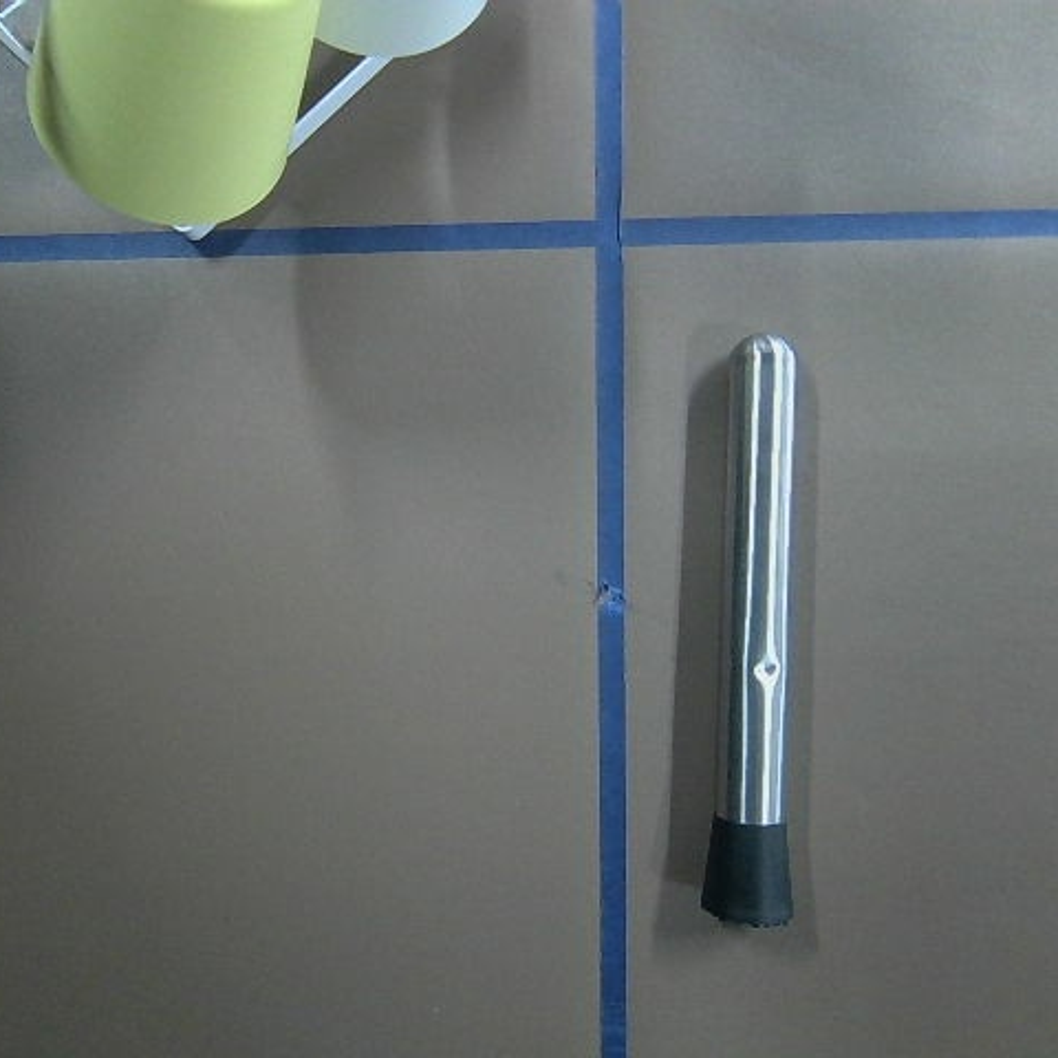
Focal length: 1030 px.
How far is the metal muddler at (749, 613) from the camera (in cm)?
36.2
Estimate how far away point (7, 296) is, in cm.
38.7
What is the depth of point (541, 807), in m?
0.39
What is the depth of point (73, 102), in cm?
26.5
